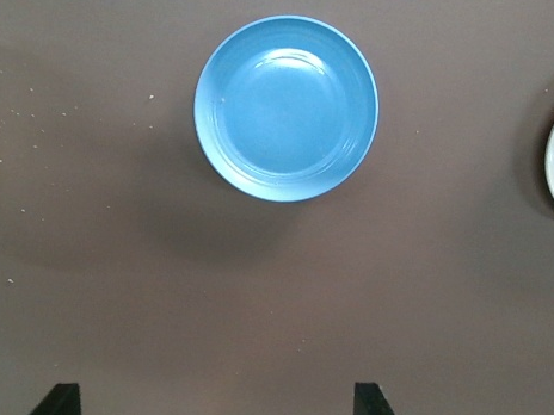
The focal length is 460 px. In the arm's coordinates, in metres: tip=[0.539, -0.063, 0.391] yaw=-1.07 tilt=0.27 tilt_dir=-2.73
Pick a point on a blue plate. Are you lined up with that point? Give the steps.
Blue plate: at (285, 99)
Spot straight below the gripper: (247, 151)
Error right in the picture: about 0.044 m
Error up in the picture: about 0.057 m
Picture right, in the arm's axes = (cos(yaw), sin(yaw)) = (cos(-1.07), sin(-1.07)) = (0.480, -0.877)
Picture up, in the arm's axes = (-sin(yaw), cos(yaw)) = (0.877, 0.480)
Move = error right * picture right + error up * picture up = 0.044 * (0.480, -0.877) + 0.057 * (0.877, 0.480) = (0.071, -0.011) m
Goal = tip + move = (0.539, -0.063) + (0.071, -0.011) = (0.610, -0.074) m
Distance to move = sqrt(0.071^2 + (-0.011)^2) = 0.072 m
Lined up (within 0.02 m)? 0.072 >= 0.02, so no
